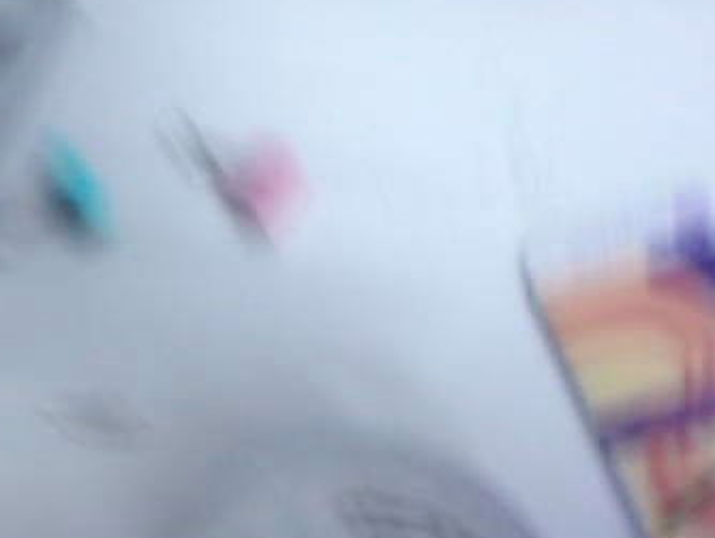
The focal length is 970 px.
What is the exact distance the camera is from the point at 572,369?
11.86 inches

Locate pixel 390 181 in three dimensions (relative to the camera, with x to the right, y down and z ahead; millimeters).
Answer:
(11, -30, 336)

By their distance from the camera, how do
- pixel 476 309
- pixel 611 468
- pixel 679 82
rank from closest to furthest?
pixel 611 468 → pixel 476 309 → pixel 679 82

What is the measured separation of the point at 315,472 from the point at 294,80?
0.143 m

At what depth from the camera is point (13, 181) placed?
347mm

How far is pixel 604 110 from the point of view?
34.1 centimetres

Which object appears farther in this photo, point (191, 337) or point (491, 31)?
point (491, 31)

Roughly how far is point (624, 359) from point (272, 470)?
0.110 meters

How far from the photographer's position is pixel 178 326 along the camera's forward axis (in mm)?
321

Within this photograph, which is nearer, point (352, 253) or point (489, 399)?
point (489, 399)

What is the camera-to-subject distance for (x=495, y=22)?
359mm

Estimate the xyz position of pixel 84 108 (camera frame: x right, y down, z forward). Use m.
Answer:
(-0.103, -0.061, 0.357)

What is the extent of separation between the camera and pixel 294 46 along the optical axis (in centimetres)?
36.2

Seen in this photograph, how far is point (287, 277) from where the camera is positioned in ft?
1.066

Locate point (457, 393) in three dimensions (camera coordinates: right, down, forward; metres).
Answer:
(0.030, 0.038, 0.305)

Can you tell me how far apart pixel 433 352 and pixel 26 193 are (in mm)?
157

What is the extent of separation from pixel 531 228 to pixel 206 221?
11.0 centimetres

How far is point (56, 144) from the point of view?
35.1cm

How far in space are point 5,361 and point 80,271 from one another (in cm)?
3.9

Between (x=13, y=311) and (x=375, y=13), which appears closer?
(x=13, y=311)

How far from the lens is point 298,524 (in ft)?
0.962

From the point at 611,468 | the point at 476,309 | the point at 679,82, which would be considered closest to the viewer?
the point at 611,468
